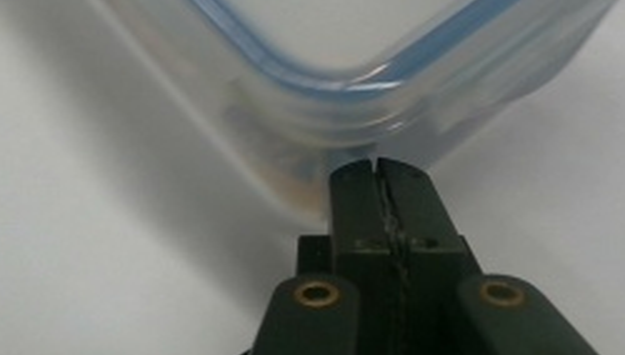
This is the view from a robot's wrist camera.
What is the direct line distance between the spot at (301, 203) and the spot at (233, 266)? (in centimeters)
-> 2.5 centimeters
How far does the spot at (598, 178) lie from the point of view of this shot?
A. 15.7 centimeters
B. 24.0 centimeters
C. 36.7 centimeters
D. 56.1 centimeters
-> A.
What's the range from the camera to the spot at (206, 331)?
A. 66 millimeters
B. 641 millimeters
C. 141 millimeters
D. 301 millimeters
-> C.
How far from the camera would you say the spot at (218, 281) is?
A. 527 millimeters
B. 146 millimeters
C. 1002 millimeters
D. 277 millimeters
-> B.
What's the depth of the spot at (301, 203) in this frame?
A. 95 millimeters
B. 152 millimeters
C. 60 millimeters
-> B.
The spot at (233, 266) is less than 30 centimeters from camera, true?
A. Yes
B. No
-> A.
